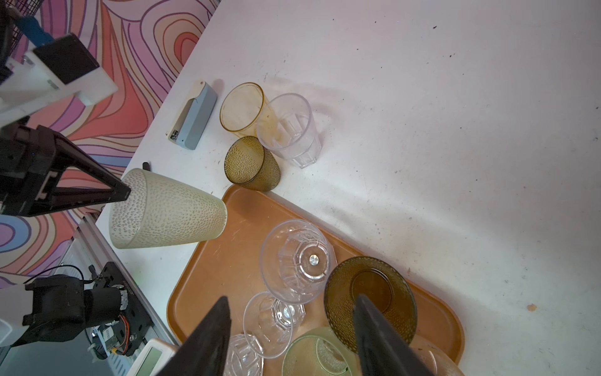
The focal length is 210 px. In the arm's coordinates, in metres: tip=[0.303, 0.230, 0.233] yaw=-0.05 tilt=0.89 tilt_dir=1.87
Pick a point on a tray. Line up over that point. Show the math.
Tray: at (222, 269)
Spot straight below the gripper: (335, 288)
Offset right in the image ≈ -0.213 m
Offset up in the image ≈ 0.017 m
Image right, in the arm's axes = (cos(yaw), sin(yaw)) = (cos(-0.05), sin(-0.05)) = (0.999, -0.050)
Image up, in the arm's axes = (-sin(yaw), cos(yaw)) = (0.050, 0.999)
Move = offset right × image right + offset up × image up = -0.213 × (0.999, -0.050) + 0.017 × (0.050, 0.999) = (-0.212, 0.028) m
Target = tip + move = (0.303, 0.230) + (-0.212, 0.028) = (0.091, 0.258) m
Distance to move = √((-0.212)² + 0.028²) = 0.214 m
Lined up before the move (within 0.02 m)? 0.214 ≥ 0.02, so no
